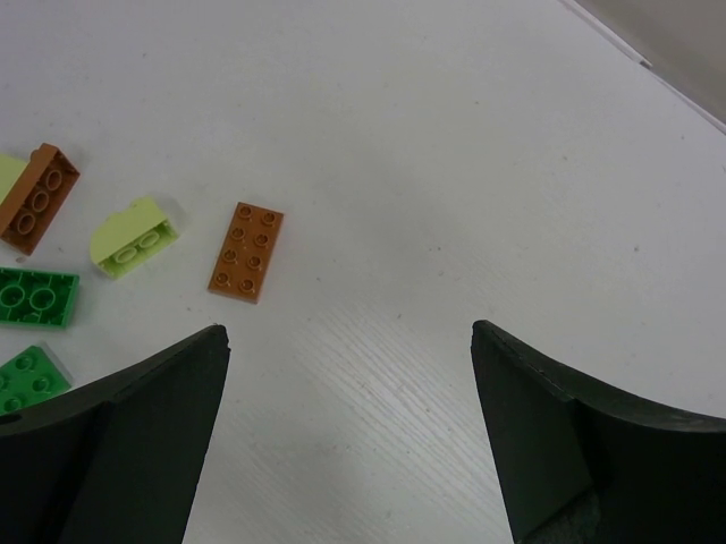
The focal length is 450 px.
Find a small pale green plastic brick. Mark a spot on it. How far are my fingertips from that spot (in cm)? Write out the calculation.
Where the fingertips would meet: pixel (349, 333), depth ≈ 14.9 cm
Small pale green plastic brick: pixel (140, 231), depth ≈ 26.1 cm
Ahead = object depth − fingertip depth = 26.1 − 14.9 = 11.2 cm
Right of the fingertips ≈ -12.7 cm
Down from the fingertips ≈ -4.5 cm
Straight-line distance = √(ahead² + right² + down²) = √(11.2² + (-12.7)² + (-4.5)²) = 17.5 cm
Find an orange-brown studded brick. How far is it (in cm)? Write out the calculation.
Location: (31, 204)
Opposite edges: (7, 242), (62, 154)
Span in pixels = √((62 − 7)² + (242 − 154)²) = 104 px
True span ≈ 6.2 cm
Distance from the camera = focal length × true span / span in pixels = 450 × 6.2 / 104 = 26.8 cm
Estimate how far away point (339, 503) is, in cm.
26.2
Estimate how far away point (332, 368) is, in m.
0.286
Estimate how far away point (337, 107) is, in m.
0.348
